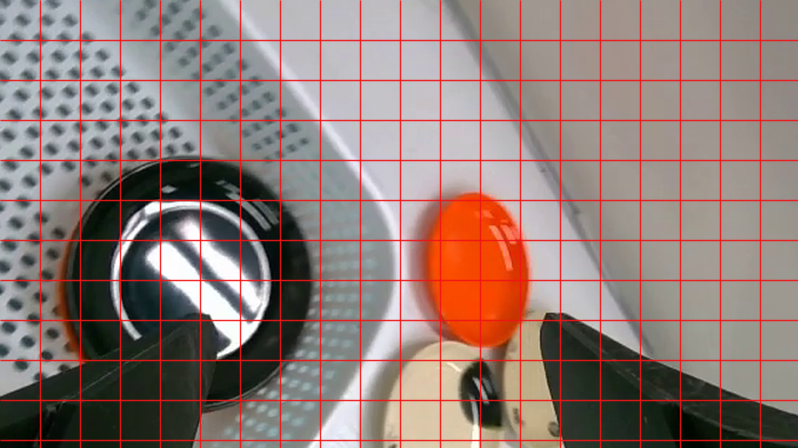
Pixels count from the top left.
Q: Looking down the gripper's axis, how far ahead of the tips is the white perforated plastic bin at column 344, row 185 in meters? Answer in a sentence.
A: Along the tool axis, the white perforated plastic bin at column 344, row 185 sits beyond the tool tip by 0.190 metres.
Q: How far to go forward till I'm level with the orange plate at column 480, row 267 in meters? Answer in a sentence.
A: Along the gripper's pointing direction, the orange plate at column 480, row 267 lies ahead of the fingertips by 0.260 metres.
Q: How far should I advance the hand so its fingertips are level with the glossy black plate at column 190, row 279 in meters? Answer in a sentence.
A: Measured along the approach axis, the fingertips are short of the glossy black plate at column 190, row 279 by 0.127 metres.
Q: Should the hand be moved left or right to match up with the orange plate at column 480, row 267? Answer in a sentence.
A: Relative to my fingers, the orange plate at column 480, row 267 is on my right.
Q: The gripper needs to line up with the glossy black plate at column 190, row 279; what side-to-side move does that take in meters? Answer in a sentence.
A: Measured left/right from the fingertips, the glossy black plate at column 190, row 279 sits 0.122 metres to the left.
